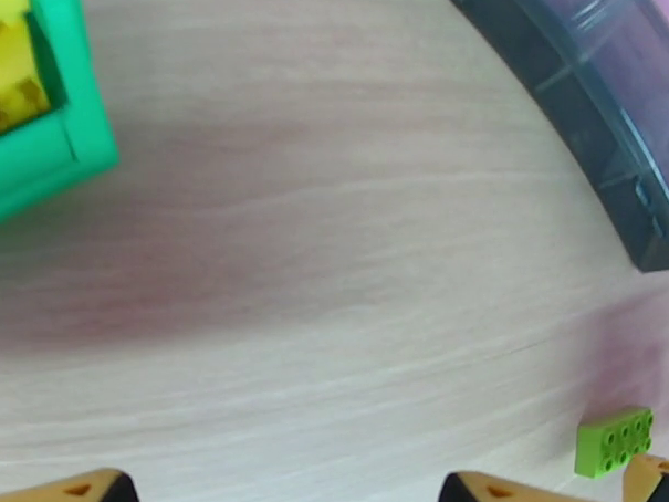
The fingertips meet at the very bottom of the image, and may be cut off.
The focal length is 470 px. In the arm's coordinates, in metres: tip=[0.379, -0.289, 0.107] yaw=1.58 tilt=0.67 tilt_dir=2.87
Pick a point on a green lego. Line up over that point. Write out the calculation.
Green lego: at (607, 442)
Going straight down, the gripper lands at: (238, 424)
Gap right in the picture ≈ 0.202 m
Gap up in the picture ≈ -0.032 m
Picture right, in the arm's axes = (cos(yaw), sin(yaw)) = (cos(1.58), sin(1.58)) = (-0.009, 1.000)
Picture up, in the arm's axes = (-sin(yaw), cos(yaw)) = (-1.000, -0.009)
Move = gap right × picture right + gap up × picture up = 0.202 × (-0.009, 1.000) + (-0.032) × (-1.000, -0.009) = (0.030, 0.202) m
Goal = tip + move = (0.379, -0.289) + (0.030, 0.202) = (0.409, -0.087) m
Distance to move = √(0.030² + 0.202²) = 0.204 m
Lined up to begin with (within 0.02 m)? 0.204 ≥ 0.02, so no
